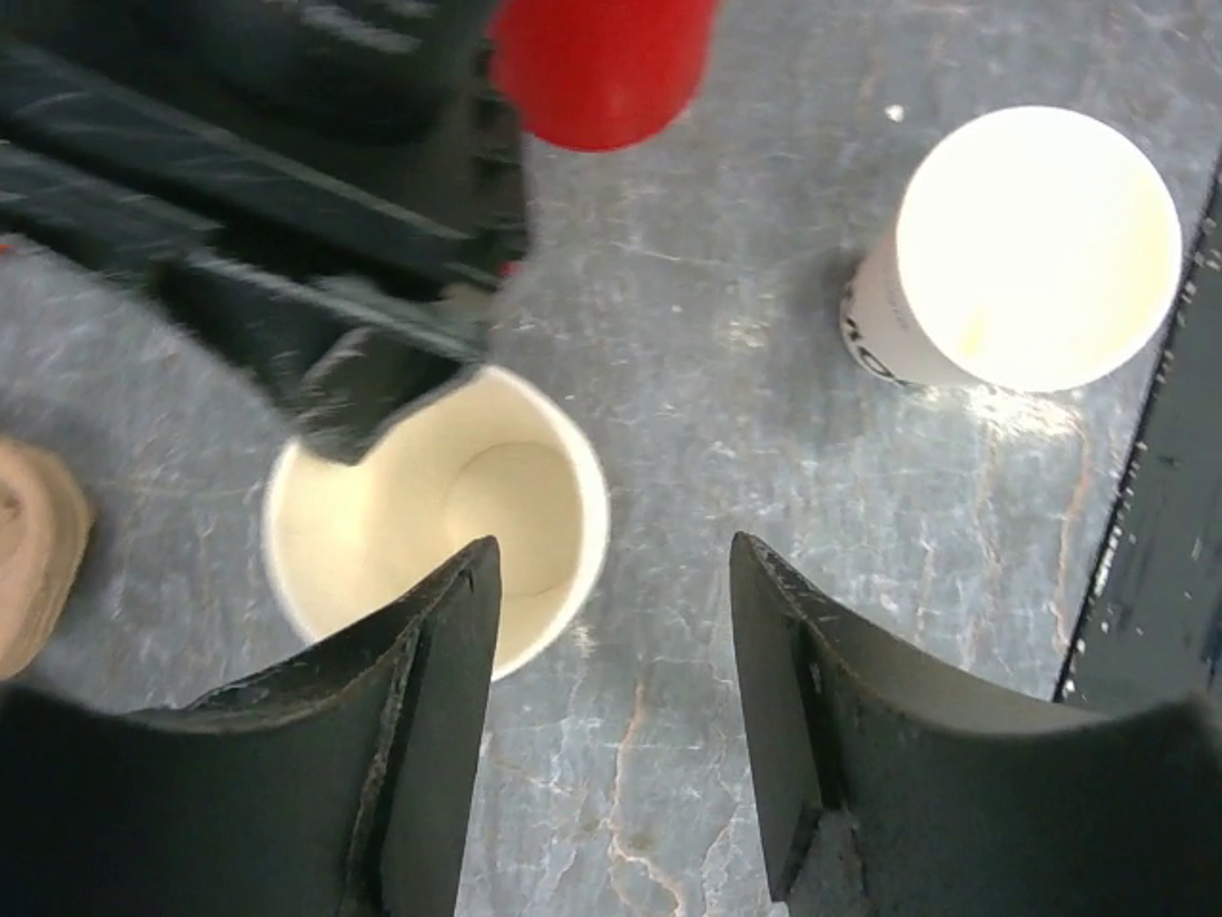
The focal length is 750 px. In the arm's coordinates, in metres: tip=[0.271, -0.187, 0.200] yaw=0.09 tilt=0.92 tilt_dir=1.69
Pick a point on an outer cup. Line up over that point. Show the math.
Outer cup: at (596, 71)
Spot straight below the gripper: (637, 518)
Offset right in the picture ≈ -0.012 m
Offset up in the picture ≈ 0.170 m
Picture right, in the arm's axes = (cos(yaw), sin(yaw)) = (cos(0.09), sin(0.09)) = (0.996, 0.090)
Picture up, in the arm's axes = (-sin(yaw), cos(yaw)) = (-0.090, 0.996)
Move = offset right × picture right + offset up × picture up = -0.012 × (0.996, 0.090) + 0.170 × (-0.090, 0.996) = (-0.027, 0.168) m
Goal = tip + move = (0.271, -0.187) + (-0.027, 0.168) = (0.244, -0.019) m
Distance to move = √((-0.027)² + 0.168²) = 0.170 m
Already lined up (within 0.02 m)? 0.170 ≥ 0.02, so no
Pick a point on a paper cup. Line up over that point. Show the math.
Paper cup: at (974, 268)
Spot straight below the gripper: (637, 518)
Offset right in the picture ≈ 0.117 m
Offset up in the picture ≈ 0.087 m
Picture right, in the arm's axes = (cos(yaw), sin(yaw)) = (cos(0.09), sin(0.09)) = (0.996, 0.090)
Picture up, in the arm's axes = (-sin(yaw), cos(yaw)) = (-0.090, 0.996)
Move = offset right × picture right + offset up × picture up = 0.117 × (0.996, 0.090) + 0.087 × (-0.090, 0.996) = (0.109, 0.097) m
Goal = tip + move = (0.271, -0.187) + (0.109, 0.097) = (0.380, -0.090) m
Distance to move = √(0.109² + 0.097²) = 0.146 m
Already lined up (within 0.02 m)? 0.146 ≥ 0.02, so no
